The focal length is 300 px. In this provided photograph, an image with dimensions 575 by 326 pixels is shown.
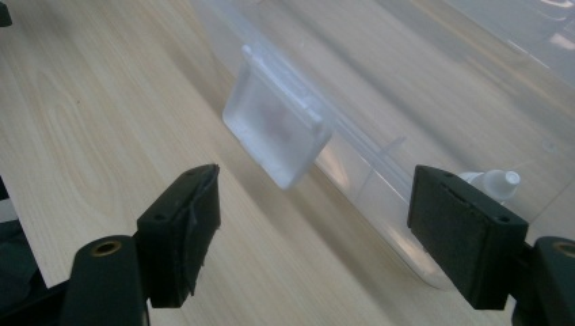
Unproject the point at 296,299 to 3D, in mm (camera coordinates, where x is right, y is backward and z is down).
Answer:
(6, -201, 93)

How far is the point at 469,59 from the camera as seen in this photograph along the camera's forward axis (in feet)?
0.86

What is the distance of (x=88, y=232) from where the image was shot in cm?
22.7

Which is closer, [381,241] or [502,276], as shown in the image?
[502,276]

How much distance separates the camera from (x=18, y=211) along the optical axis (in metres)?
0.24

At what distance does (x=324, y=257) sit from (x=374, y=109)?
12.8cm

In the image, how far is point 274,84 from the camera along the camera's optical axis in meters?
0.15

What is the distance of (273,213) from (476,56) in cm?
22.8

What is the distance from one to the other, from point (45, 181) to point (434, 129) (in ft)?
1.07

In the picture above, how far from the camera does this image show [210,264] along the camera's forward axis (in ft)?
0.70

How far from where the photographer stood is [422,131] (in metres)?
0.24

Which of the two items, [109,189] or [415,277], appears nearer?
[415,277]

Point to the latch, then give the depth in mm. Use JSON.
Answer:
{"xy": [278, 132], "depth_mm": 177}

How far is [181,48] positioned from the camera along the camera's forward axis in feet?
0.95

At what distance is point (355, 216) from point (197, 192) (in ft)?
0.52

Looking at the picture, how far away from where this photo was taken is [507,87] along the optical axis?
0.25 metres

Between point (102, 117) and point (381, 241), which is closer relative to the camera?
point (381, 241)

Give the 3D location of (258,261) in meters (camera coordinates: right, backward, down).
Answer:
(-0.021, -0.211, 0.071)
